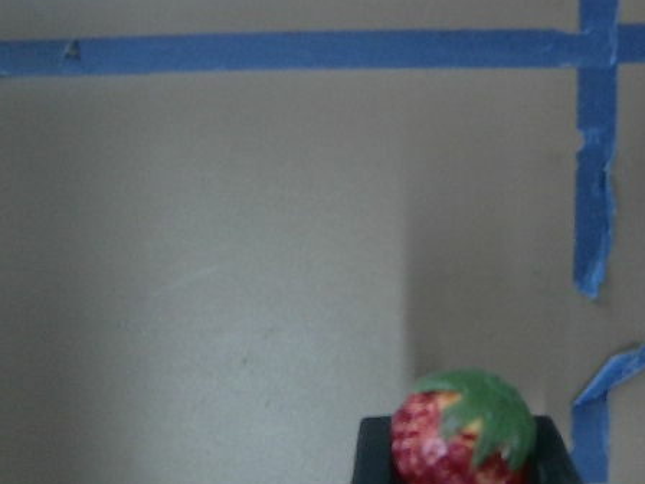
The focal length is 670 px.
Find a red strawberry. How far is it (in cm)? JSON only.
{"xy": [462, 432], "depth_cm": 13.3}
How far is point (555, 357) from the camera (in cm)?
17.4
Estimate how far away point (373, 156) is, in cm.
17.4
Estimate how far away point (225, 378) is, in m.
0.181
